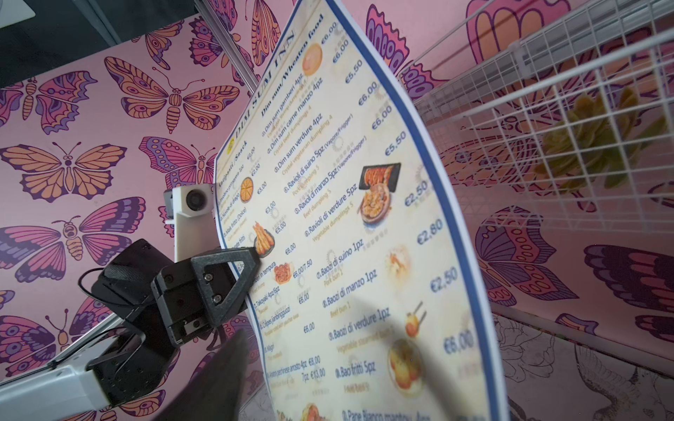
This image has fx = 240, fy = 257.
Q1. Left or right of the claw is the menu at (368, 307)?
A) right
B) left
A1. A

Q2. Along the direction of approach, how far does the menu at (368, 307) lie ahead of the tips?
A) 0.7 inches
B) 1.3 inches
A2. A

